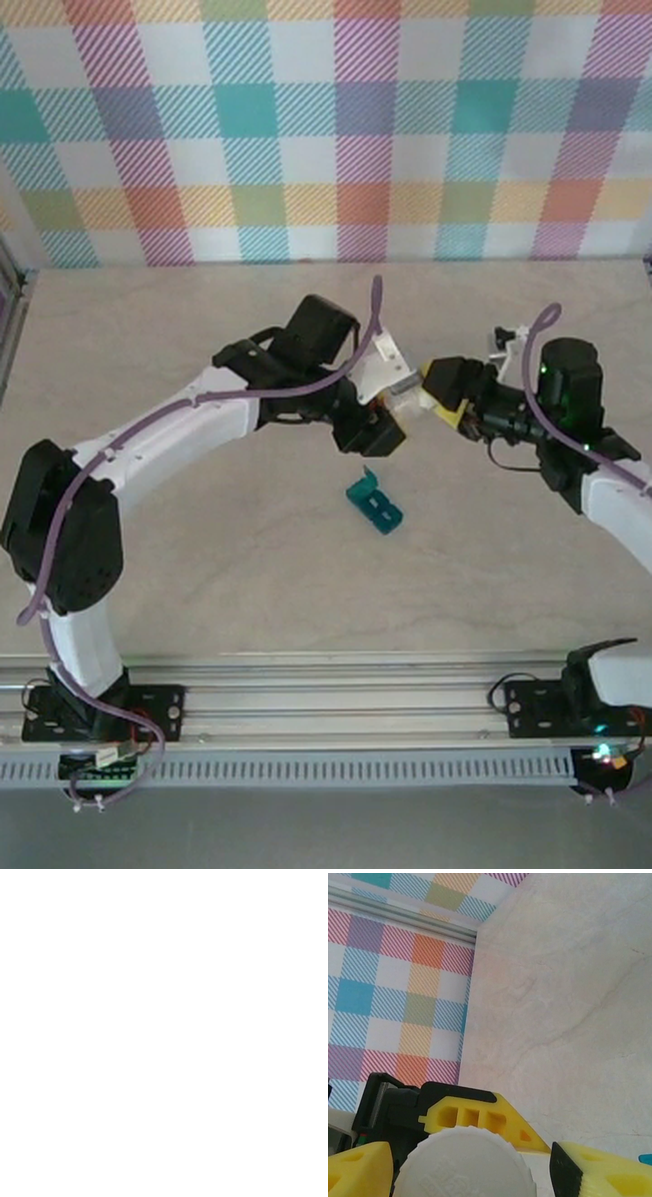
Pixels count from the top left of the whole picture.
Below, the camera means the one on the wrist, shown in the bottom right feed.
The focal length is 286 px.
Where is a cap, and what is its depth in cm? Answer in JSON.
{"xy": [464, 1181], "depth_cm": 8.1}
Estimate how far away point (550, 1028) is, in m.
0.429
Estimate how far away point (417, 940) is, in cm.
81.7
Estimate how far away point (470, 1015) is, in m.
0.756
